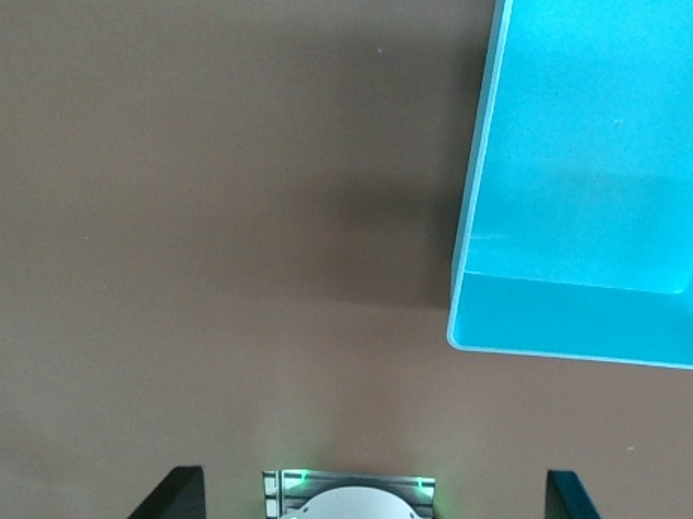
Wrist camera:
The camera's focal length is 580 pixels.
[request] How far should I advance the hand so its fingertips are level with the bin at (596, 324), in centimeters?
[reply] 32
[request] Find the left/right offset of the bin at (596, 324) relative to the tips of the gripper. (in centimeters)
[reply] right by 16
